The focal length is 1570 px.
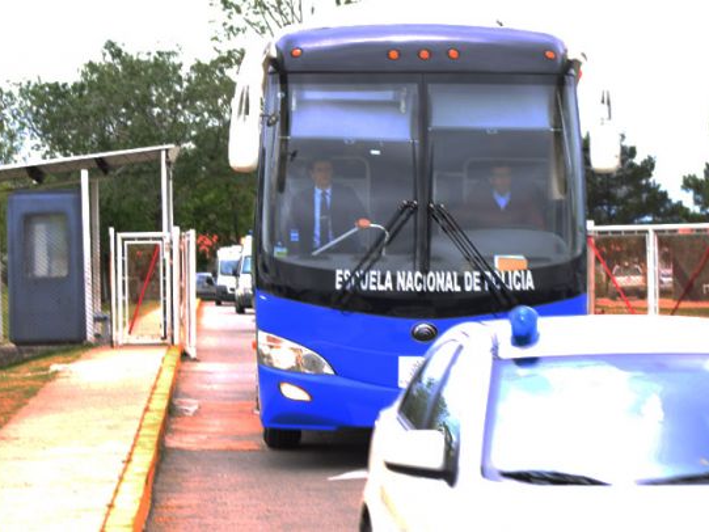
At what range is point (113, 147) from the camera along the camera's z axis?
203 ft

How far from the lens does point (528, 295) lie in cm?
1156

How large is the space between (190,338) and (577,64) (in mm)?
13480

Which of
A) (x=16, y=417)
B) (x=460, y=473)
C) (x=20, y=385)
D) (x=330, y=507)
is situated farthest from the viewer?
(x=20, y=385)

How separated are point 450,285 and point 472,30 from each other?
6.60 feet

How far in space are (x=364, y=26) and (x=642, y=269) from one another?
9.64 meters

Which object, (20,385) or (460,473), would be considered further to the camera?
(20,385)

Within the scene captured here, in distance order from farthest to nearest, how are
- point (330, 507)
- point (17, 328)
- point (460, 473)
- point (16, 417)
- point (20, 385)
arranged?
point (17, 328), point (20, 385), point (16, 417), point (330, 507), point (460, 473)

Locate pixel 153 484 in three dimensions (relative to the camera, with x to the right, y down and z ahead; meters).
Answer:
(-1.45, 1.57, 11.35)

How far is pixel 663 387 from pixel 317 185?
6.46 meters

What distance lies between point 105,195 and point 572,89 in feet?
168

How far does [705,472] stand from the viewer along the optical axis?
5.06 m

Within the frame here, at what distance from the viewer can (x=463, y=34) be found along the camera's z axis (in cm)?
1193

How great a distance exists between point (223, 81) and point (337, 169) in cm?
5017

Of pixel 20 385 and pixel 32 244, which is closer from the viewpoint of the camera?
pixel 20 385

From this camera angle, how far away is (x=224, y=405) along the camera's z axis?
17.1 metres

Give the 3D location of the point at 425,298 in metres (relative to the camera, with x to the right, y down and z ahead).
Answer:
(0.52, 0.23, 11.46)

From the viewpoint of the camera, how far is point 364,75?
1188 cm

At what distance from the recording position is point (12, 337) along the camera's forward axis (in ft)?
80.2

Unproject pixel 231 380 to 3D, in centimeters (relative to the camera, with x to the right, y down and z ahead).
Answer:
(-160, 149, 2045)

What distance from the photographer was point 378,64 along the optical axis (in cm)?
1187

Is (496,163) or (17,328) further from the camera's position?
(17,328)

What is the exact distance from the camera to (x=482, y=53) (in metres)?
11.9
